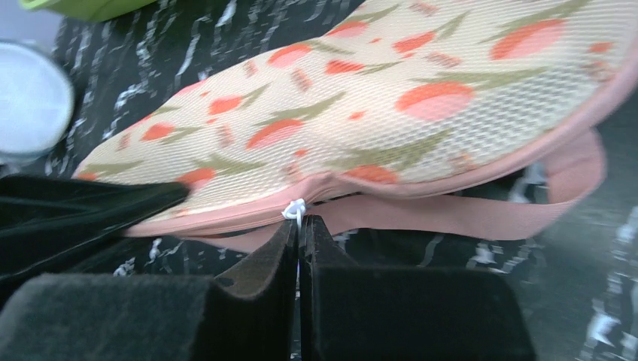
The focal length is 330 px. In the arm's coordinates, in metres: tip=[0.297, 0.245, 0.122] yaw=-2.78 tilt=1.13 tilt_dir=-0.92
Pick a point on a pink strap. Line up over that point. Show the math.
Pink strap: pixel (466, 214)
Going straight down, the gripper lands at: (379, 227)
Error right in the picture ≈ 0.061 m
Error up in the picture ≈ 0.006 m
Picture right, in the arm's axes = (cos(yaw), sin(yaw)) = (cos(-2.78), sin(-2.78)) = (-0.935, -0.354)
Picture up, in the arm's axes = (-sin(yaw), cos(yaw)) = (0.354, -0.935)
Move = error right × picture right + error up × picture up = 0.061 × (-0.935, -0.354) + 0.006 × (0.354, -0.935) = (-0.055, -0.027) m
New position = tip + move = (0.297, 0.245) + (-0.055, -0.027) = (0.242, 0.218) m
Distance to move = √((-0.055)² + (-0.027)²) = 0.061 m
Lined up to begin with (within 0.02 m)? 0.061 ≥ 0.02, so no
